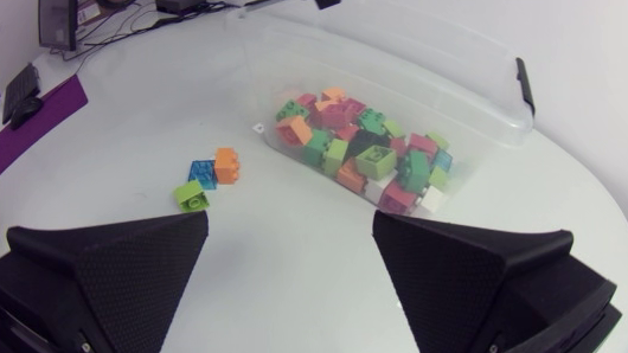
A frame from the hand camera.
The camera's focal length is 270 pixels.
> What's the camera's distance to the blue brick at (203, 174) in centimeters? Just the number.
29.7
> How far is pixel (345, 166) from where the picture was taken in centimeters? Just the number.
28.4
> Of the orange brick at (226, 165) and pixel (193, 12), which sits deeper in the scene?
pixel (193, 12)
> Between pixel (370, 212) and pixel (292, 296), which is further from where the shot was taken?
pixel (370, 212)
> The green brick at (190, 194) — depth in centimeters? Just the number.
26.4
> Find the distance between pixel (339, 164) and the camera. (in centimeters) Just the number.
28.8
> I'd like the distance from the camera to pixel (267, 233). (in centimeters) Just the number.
27.7
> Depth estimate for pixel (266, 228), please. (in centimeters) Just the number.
28.1
